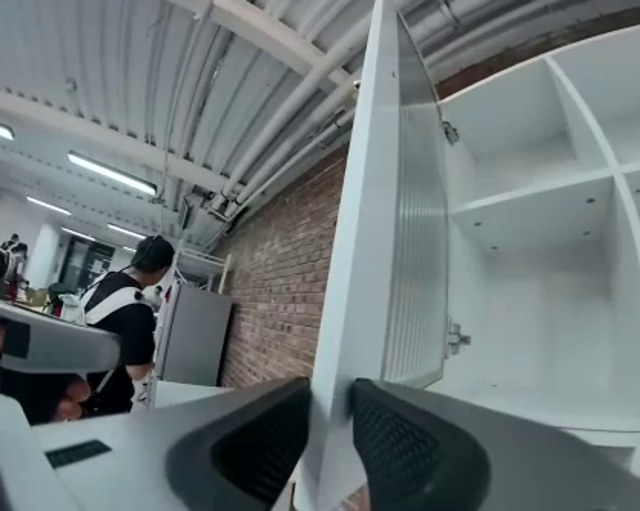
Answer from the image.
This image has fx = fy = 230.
Input: Depth of the spot at pixel [255, 60] from the viewer?
Output: Roughly 1.30m.
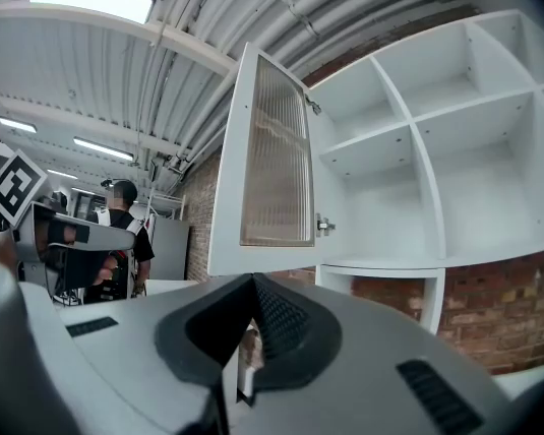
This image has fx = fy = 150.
Input: Depth of the spot at pixel [176, 259] from the viewer?
Output: Roughly 1.83m.
